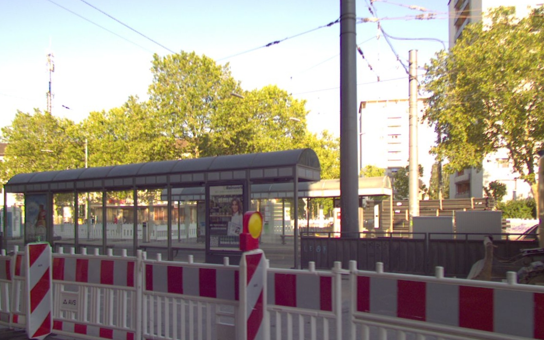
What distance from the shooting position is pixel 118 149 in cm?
6002

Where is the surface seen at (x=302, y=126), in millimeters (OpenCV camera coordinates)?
(3641, -5054, 56342)

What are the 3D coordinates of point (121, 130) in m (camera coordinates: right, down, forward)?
(-20.20, -5.15, 60.54)

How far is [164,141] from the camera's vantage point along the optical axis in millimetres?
47740

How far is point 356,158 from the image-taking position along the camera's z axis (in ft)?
35.4

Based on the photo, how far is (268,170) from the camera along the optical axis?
11371mm

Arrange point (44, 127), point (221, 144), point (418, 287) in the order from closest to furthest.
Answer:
point (418, 287) < point (221, 144) < point (44, 127)

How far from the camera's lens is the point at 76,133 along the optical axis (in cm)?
6197

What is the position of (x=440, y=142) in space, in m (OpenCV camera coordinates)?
(12.80, -1.97, 36.27)

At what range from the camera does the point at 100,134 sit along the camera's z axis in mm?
60828

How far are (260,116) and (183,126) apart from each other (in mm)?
12306

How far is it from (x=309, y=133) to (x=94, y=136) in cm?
3036

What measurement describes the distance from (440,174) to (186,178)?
36.1 meters

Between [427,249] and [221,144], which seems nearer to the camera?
[427,249]

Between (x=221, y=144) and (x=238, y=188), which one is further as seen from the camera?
(x=221, y=144)

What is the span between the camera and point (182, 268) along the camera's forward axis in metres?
11.8

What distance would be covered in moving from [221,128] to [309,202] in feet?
71.5

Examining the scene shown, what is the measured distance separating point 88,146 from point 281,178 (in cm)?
5460

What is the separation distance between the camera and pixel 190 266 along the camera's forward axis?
11.9 m

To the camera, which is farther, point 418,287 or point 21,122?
point 21,122

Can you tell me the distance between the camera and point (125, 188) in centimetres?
1572

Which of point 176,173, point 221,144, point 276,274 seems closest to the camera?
point 276,274

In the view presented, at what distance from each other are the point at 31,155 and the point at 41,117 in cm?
566
